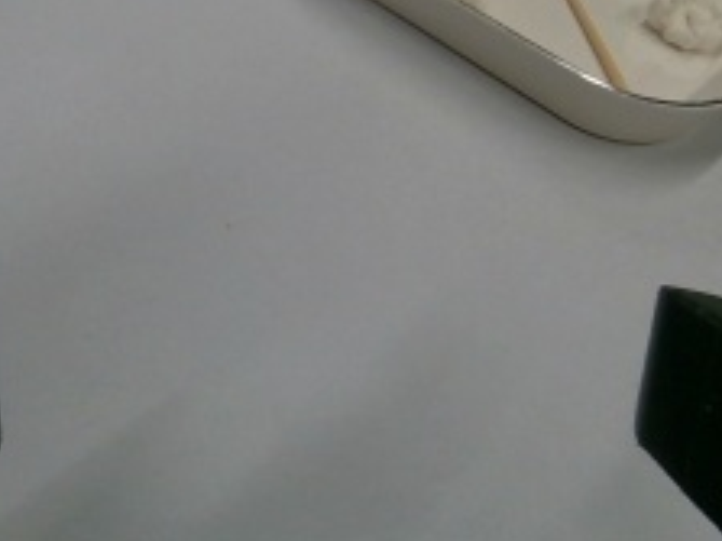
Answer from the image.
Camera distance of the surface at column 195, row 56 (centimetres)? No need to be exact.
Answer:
approx. 19cm
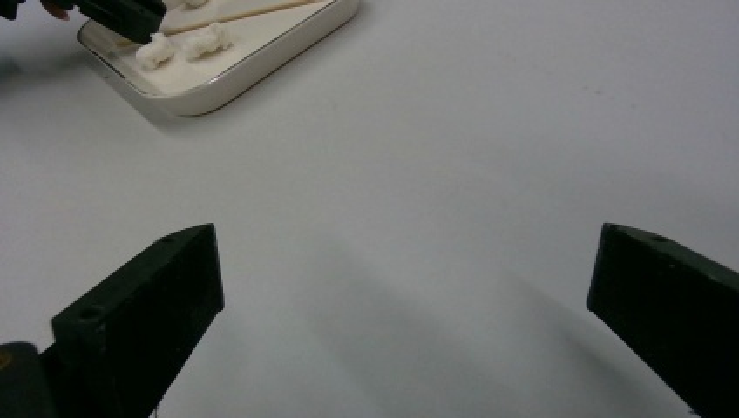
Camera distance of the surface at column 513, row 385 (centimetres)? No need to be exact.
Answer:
approx. 10cm
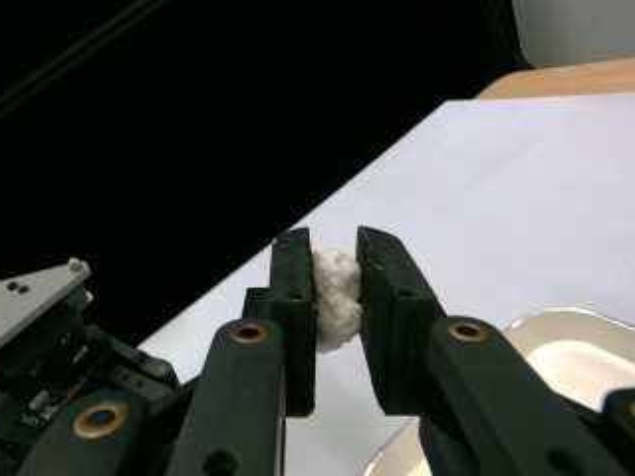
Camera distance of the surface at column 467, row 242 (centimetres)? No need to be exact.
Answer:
approx. 33cm
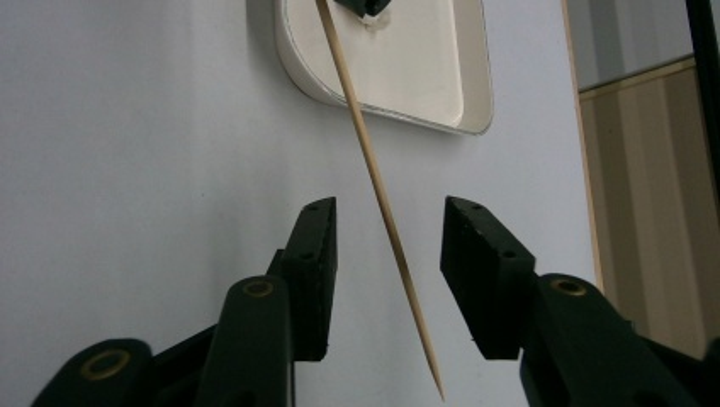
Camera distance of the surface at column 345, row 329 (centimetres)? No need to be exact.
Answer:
approx. 15cm
